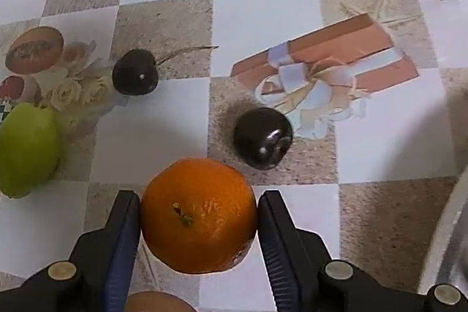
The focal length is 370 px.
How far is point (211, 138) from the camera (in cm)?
19.4
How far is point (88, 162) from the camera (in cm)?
20.5
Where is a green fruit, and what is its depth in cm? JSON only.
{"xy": [26, 144], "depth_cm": 18.4}
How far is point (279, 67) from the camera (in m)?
0.201
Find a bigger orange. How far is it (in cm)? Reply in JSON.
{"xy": [198, 213], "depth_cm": 10.8}
